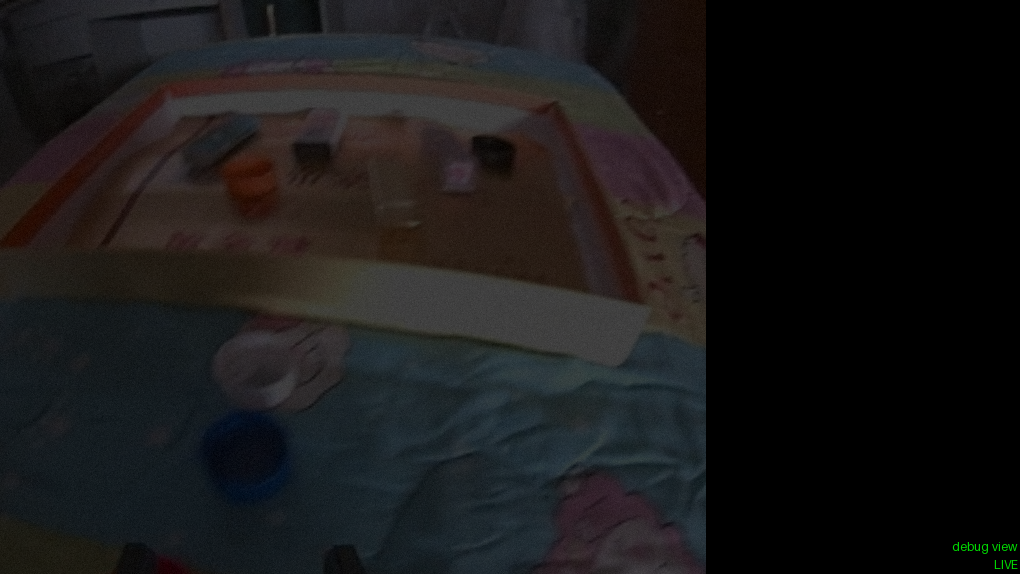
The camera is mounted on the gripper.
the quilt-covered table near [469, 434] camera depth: 7.0 inches
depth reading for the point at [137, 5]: 60.0 inches
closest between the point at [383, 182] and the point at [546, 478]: The point at [546, 478]
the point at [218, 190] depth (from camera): 11.8 inches
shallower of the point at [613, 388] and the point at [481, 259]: The point at [613, 388]
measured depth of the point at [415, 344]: 8.2 inches
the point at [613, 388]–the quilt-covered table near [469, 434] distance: 2.8 inches
